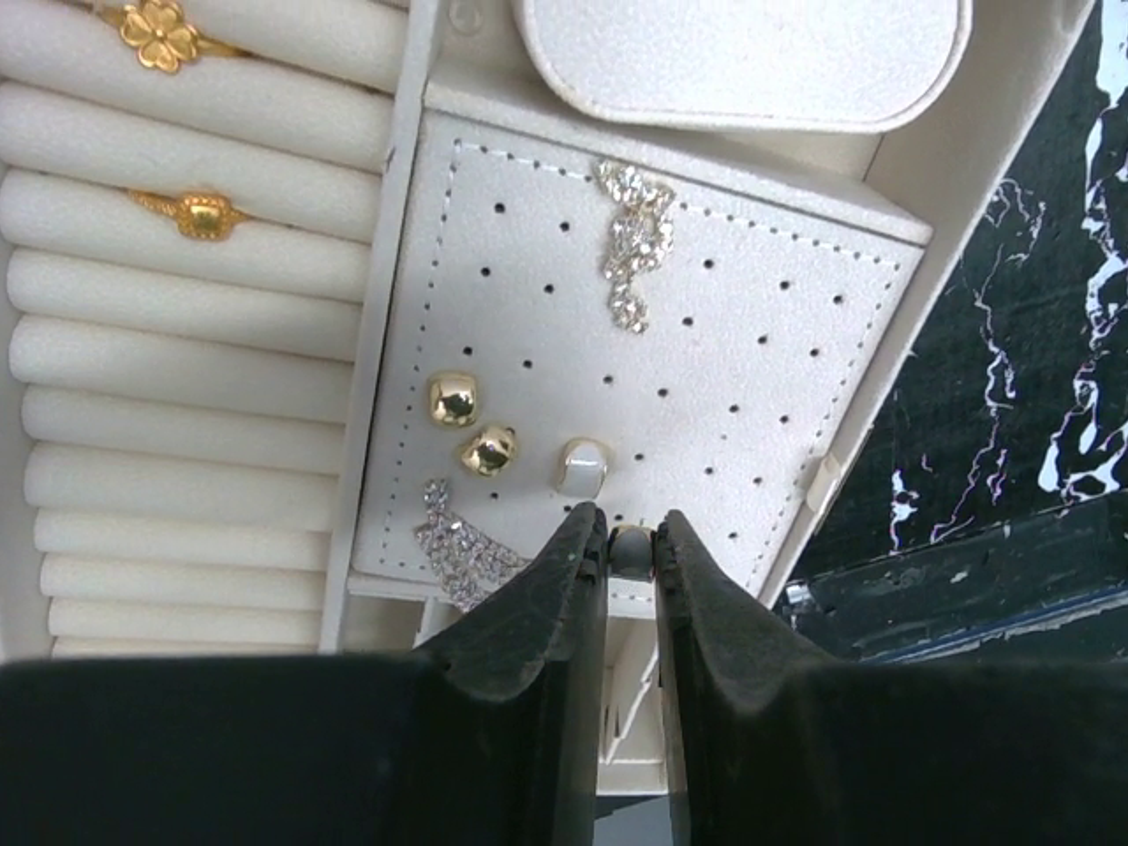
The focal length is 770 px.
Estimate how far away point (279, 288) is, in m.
0.14
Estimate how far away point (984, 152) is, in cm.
13.7
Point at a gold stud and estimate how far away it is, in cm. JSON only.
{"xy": [487, 450], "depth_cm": 15.7}
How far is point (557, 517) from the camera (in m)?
0.17
